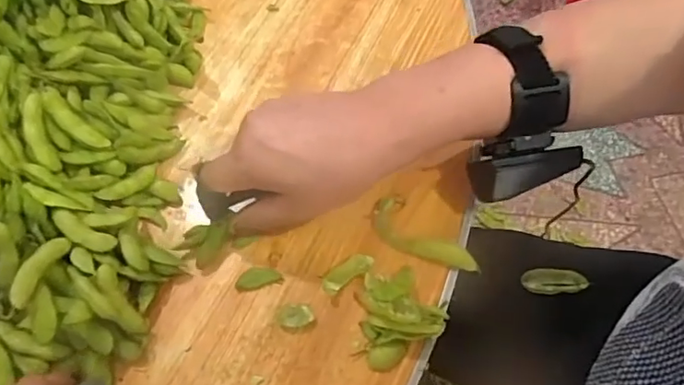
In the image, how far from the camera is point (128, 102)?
1.339ft

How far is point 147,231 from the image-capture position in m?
0.378

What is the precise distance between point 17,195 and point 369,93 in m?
0.226

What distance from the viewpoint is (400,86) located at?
0.327 meters

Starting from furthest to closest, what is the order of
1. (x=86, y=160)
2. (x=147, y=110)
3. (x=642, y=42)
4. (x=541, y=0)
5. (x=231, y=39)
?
(x=541, y=0) > (x=231, y=39) > (x=147, y=110) > (x=86, y=160) > (x=642, y=42)

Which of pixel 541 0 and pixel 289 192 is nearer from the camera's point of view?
pixel 289 192

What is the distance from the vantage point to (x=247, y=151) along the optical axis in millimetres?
317

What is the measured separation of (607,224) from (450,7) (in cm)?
81.9

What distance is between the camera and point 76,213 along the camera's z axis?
0.348 meters

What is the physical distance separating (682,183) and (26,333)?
1.217 metres

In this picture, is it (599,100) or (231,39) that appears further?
(231,39)

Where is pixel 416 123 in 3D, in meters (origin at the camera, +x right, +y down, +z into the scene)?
(0.043, -0.039, 0.312)

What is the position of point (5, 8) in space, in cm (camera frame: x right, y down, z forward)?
(-23.9, -13.1, 38.6)

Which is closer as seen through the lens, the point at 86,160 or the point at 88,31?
the point at 86,160

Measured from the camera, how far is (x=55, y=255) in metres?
0.329

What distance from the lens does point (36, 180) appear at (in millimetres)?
348

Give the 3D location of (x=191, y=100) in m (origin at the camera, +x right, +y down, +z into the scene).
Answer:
(-0.119, -0.073, 0.430)

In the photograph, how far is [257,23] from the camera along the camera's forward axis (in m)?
0.470

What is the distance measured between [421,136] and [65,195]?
231mm

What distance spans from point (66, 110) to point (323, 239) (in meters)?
0.194

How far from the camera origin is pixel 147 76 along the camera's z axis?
417 mm

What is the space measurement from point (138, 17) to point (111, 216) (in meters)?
0.169

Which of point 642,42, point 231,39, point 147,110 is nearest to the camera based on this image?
point 642,42
